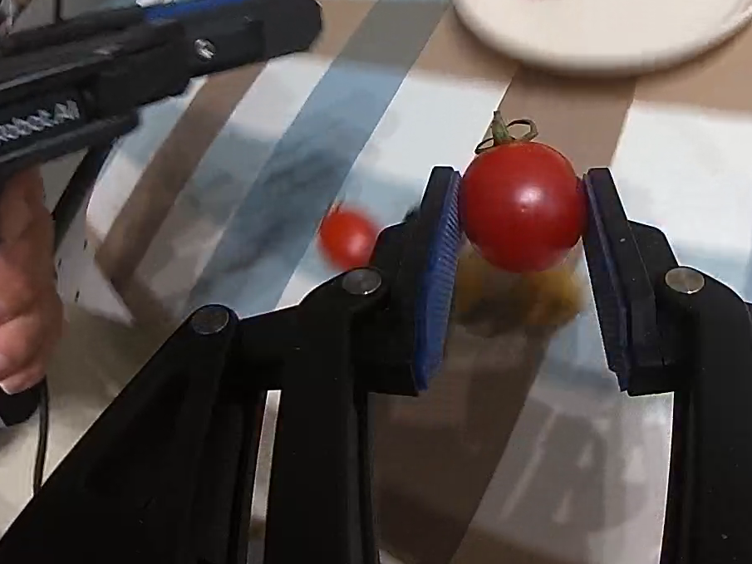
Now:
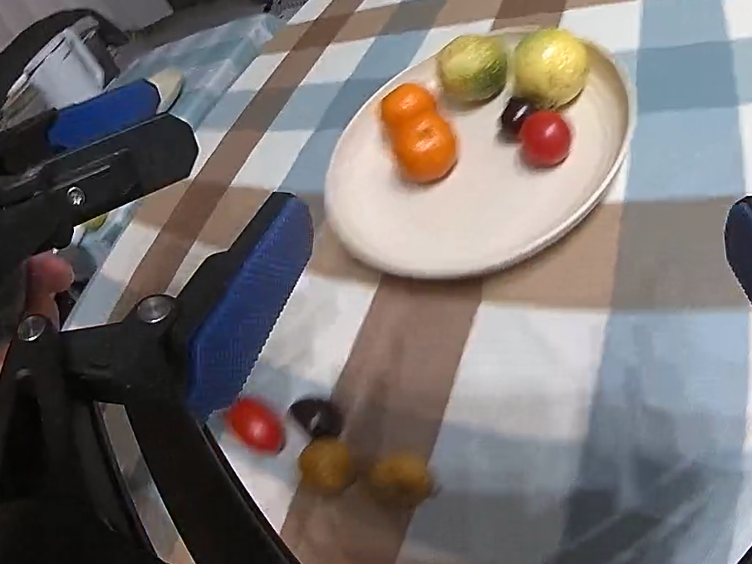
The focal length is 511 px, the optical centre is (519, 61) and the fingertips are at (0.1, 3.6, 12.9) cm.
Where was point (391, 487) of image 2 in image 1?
[533, 303]
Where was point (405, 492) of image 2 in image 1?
[556, 303]
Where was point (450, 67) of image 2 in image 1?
out of view
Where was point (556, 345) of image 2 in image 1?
[717, 147]
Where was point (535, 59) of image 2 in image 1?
out of view
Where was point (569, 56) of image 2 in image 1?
out of view
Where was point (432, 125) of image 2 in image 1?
out of view
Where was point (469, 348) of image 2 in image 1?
[622, 145]
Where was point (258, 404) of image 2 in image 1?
[359, 216]
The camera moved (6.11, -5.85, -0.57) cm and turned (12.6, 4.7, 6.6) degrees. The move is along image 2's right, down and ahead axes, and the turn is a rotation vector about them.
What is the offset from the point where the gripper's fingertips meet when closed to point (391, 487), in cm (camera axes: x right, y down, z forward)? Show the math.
Match in image 1: (533, 303)
Lens distortion: too large to triangulate
Depth by eye ≈ 15.6 cm
Right of the camera ≈ -5.4 cm
Down from the camera ≈ 18.2 cm
Offset = (right, down, depth) - fingertips = (-5.4, 18.2, 15.6) - (0.1, 3.6, 12.9) = (-5.5, 14.6, 2.7) cm
If I closed now, would that point be between the fingertips? no
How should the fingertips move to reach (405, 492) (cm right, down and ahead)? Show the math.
Match in image 1: (556, 303)
Lens distortion: too large to triangulate
Depth by eye ≈ 15.5 cm
Right of the camera ≈ -4.8 cm
Down from the camera ≈ 18.3 cm
Offset = (right, down, depth) - fingertips = (-4.8, 18.3, 15.5) - (0.1, 3.6, 12.9) = (-4.9, 14.7, 2.6) cm
If I closed now, would that point be between the fingertips? no
